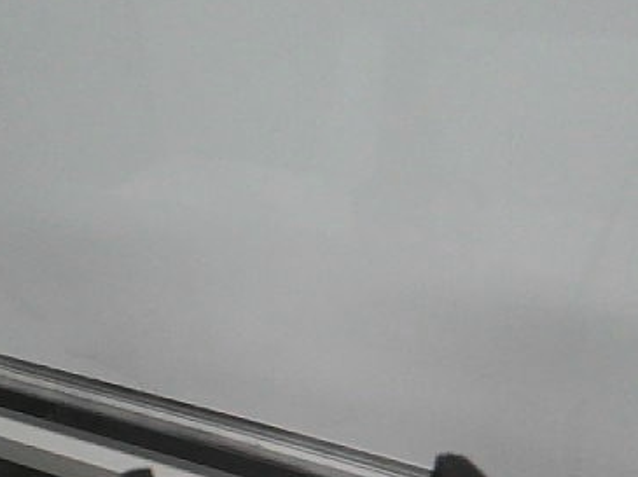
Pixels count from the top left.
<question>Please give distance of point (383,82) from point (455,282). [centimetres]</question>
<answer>7.4 cm</answer>
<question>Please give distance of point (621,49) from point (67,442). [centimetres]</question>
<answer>33.7 cm</answer>
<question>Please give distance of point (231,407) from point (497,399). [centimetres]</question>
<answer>12.5 cm</answer>
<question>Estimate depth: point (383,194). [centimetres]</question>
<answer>29.9 cm</answer>
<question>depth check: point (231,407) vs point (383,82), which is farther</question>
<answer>point (231,407)</answer>
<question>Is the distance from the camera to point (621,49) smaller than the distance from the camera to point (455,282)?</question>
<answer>yes</answer>
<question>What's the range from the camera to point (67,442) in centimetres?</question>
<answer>44.7 cm</answer>
